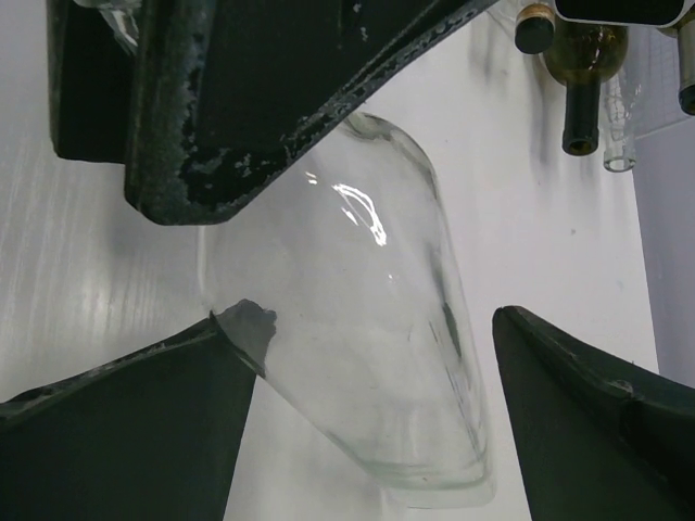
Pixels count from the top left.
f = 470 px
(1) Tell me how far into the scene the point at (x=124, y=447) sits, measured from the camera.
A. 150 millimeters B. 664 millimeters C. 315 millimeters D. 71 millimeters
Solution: D
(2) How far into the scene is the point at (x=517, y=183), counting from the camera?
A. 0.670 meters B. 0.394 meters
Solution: B
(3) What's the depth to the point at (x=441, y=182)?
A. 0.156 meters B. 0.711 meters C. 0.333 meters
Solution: C
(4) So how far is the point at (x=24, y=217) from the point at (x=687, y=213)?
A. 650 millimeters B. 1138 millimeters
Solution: A
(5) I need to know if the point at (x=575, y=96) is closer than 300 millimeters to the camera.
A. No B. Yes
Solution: A
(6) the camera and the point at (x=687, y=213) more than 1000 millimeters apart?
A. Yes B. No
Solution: B
